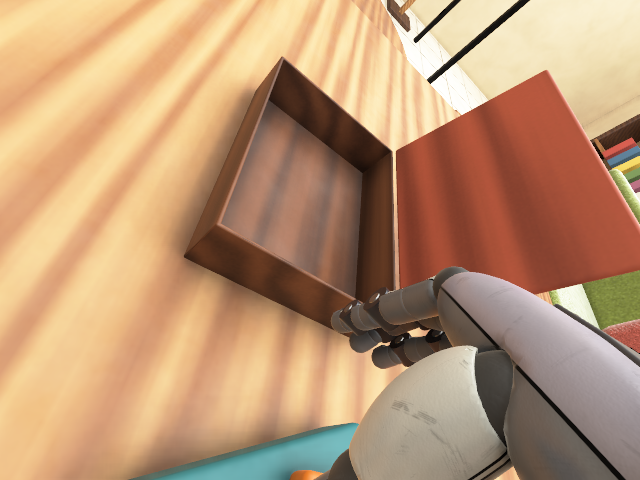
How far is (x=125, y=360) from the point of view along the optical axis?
197 mm

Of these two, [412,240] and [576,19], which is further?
[576,19]

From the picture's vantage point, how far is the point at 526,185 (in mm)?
276

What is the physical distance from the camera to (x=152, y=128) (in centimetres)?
27.5

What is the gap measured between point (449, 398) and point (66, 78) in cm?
30.0

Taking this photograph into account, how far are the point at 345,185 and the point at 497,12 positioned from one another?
18.515 ft

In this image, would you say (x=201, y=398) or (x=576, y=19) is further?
(x=576, y=19)

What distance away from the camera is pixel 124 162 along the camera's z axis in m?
0.247

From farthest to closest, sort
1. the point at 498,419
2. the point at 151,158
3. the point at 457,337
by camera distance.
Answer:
the point at 151,158
the point at 457,337
the point at 498,419

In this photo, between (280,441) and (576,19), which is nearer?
(280,441)

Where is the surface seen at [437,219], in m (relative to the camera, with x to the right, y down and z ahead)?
(0.103, -0.018, 0.317)

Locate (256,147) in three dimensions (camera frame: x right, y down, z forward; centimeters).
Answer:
(-6.0, -8.7, 33.9)

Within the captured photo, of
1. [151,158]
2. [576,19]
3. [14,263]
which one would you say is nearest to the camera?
[14,263]

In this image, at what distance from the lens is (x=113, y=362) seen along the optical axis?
0.193 m

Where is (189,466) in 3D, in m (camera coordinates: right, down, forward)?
(-0.062, 0.107, 0.171)

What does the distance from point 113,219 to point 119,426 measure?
11.9 centimetres

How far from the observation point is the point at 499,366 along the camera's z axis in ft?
0.234

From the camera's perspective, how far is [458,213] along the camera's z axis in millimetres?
305

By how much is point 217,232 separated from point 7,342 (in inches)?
4.36

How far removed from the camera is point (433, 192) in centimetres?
33.9

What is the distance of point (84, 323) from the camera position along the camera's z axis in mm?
192

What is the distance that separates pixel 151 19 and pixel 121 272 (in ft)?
0.811

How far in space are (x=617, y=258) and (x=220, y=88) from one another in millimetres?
339
